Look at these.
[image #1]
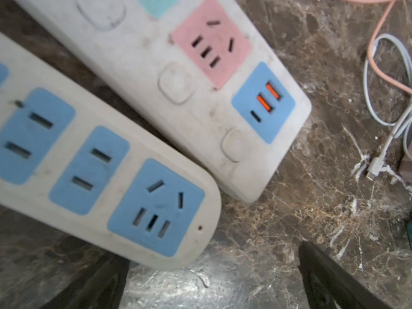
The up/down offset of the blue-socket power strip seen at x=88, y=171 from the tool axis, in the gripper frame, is 5.0 cm up.
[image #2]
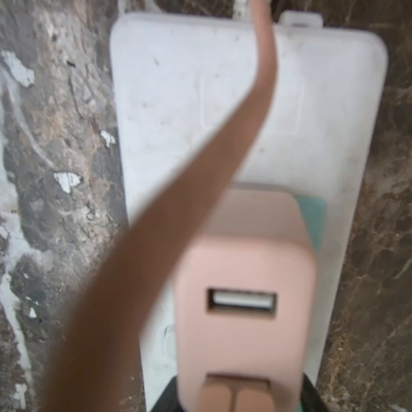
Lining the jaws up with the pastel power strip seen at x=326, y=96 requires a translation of 2.7 cm to the right and 8.5 cm up.
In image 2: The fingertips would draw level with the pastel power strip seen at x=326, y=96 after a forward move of 2.4 cm.
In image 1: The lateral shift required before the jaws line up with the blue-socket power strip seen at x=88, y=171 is 5.0 cm to the left.
